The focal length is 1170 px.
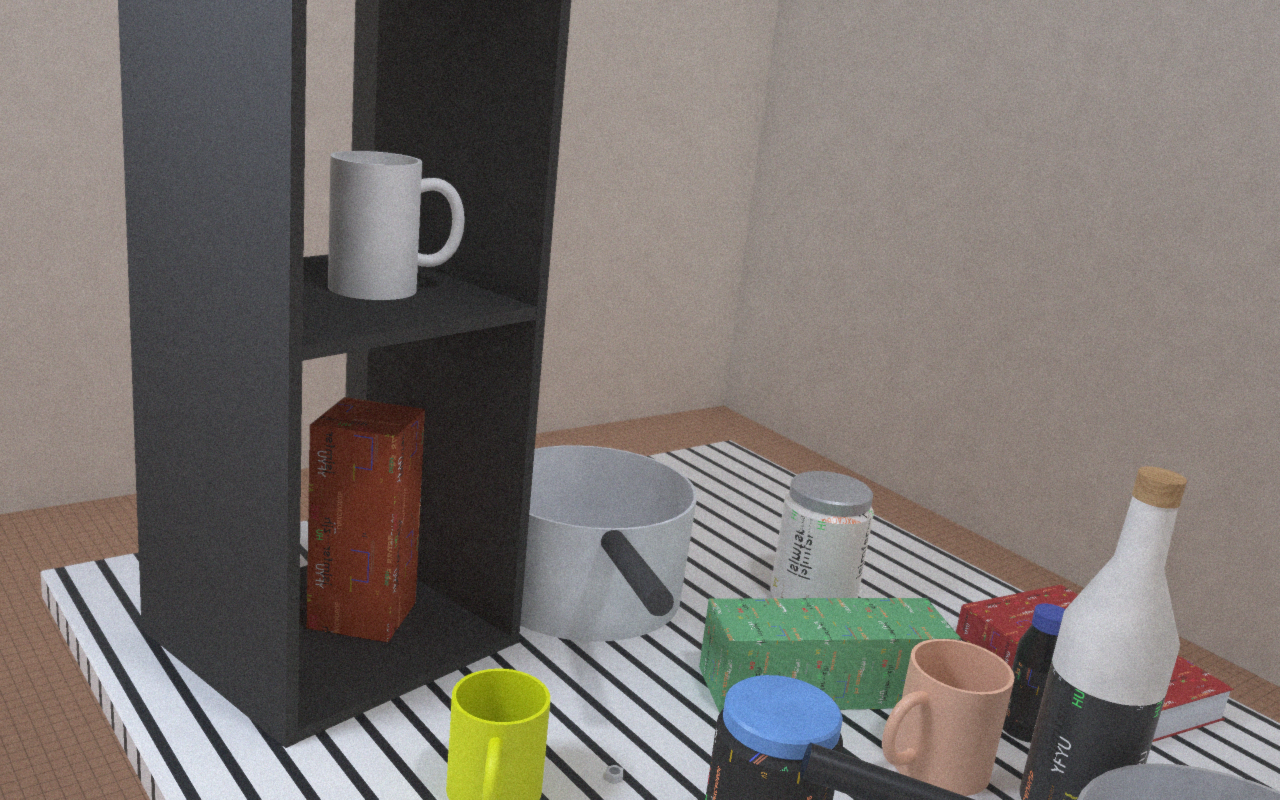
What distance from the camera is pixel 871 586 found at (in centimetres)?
123.6

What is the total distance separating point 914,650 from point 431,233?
0.536 meters

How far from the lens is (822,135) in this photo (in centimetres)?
406.7

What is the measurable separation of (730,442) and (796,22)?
289.5 centimetres

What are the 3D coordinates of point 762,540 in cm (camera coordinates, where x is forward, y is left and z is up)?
(131.5, -13.8, -15.8)

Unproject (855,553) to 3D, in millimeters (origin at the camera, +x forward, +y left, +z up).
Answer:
(1134, -209, -149)

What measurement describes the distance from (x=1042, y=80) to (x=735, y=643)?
2.853 m

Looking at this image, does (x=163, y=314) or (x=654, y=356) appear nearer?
(x=163, y=314)

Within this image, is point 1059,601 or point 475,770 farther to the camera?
point 1059,601

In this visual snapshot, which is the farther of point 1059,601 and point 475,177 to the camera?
point 1059,601

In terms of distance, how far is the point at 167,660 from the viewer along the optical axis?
0.971 m

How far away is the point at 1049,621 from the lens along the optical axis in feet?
3.157

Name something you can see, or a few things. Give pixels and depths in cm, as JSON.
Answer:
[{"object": "mug", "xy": [948, 717], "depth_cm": 89.0}, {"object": "nut", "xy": [614, 774], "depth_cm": 88.0}]

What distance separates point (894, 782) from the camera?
2.289ft

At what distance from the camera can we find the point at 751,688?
0.787 metres

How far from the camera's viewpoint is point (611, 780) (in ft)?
2.887

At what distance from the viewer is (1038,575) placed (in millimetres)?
3478

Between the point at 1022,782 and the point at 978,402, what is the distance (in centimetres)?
292.8
